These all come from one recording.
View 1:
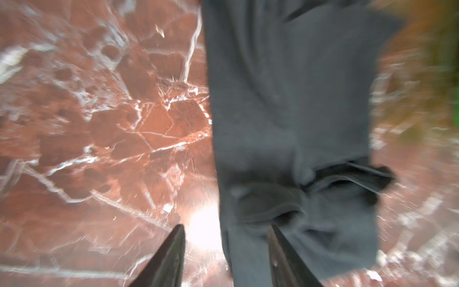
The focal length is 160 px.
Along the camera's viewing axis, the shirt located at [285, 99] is 20.2 cm out.
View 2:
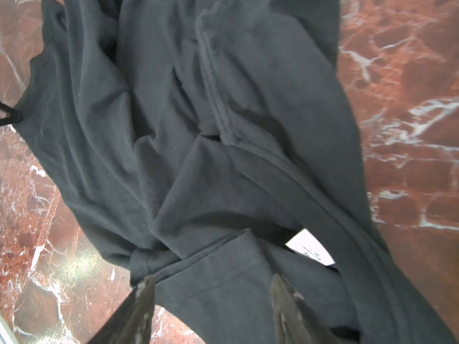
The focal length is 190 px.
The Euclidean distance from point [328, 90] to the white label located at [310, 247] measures 12.1 cm.
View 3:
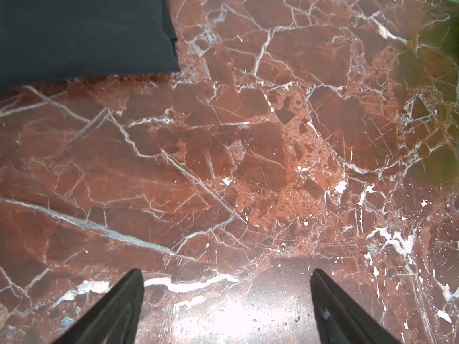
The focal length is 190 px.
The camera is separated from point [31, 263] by 20.1 cm.
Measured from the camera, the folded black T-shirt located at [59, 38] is 19.9 cm away.
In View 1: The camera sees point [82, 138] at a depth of 19.1 cm.
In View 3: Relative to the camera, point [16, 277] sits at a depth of 19.7 cm.
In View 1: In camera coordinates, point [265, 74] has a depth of 19.6 cm.
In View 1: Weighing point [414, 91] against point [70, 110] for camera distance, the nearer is point [70, 110].
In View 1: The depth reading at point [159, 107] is 20.2 cm.
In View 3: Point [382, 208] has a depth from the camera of 29.8 cm.
